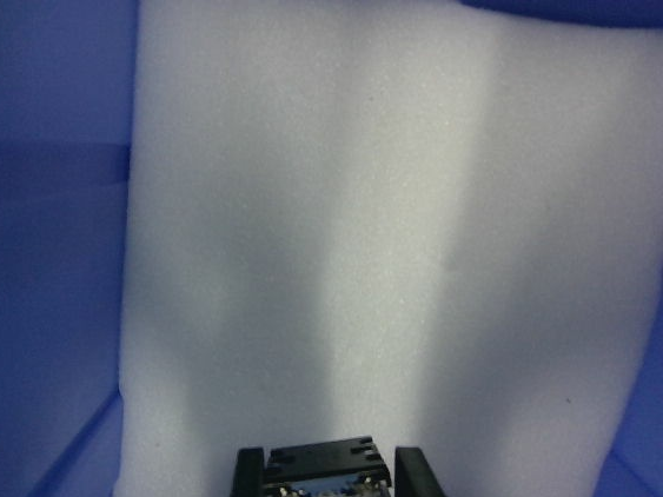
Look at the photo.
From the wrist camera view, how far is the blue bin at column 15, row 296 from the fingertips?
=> 0.100 meters.
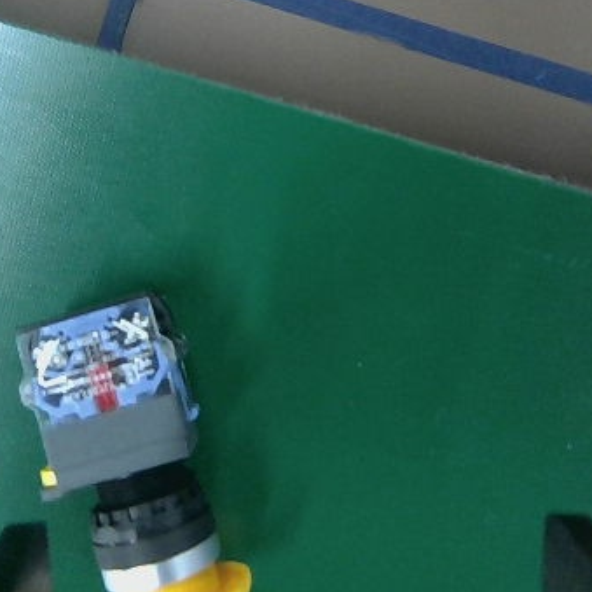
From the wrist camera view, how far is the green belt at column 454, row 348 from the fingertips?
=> 0.077 meters.
